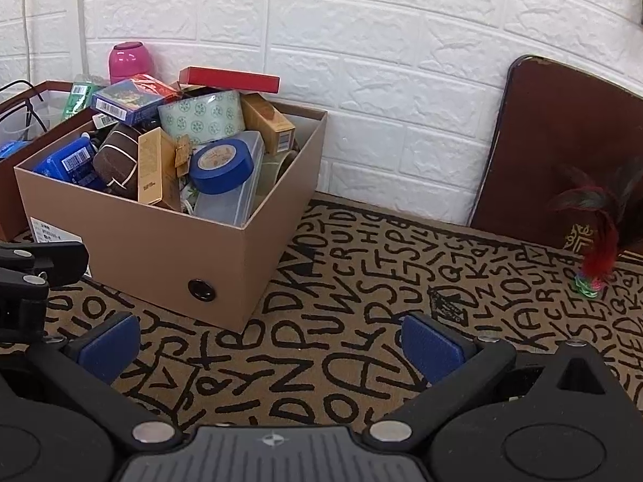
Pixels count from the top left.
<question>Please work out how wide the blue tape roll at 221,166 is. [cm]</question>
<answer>Approx. 5.5cm.</answer>
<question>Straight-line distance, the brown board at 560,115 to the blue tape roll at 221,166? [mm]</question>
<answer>Approx. 419mm.</answer>
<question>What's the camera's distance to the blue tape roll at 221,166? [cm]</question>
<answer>Approx. 33.9cm.</answer>
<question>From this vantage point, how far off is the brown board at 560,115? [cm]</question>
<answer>Approx. 40.5cm.</answer>
